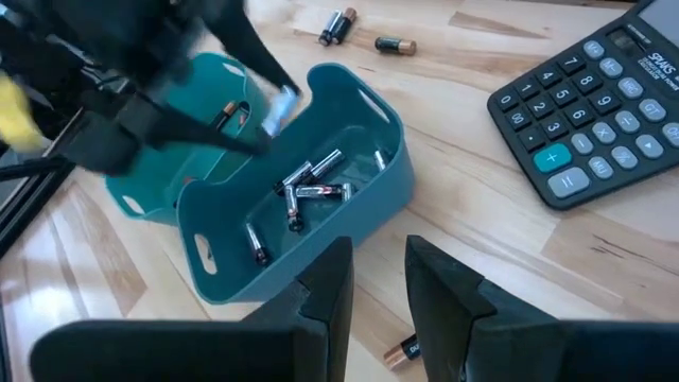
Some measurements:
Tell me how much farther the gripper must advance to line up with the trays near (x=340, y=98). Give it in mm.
~245 mm

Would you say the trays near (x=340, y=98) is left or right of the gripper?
left

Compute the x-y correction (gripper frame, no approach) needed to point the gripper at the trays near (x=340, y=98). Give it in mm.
left by 14 mm; up by 26 mm

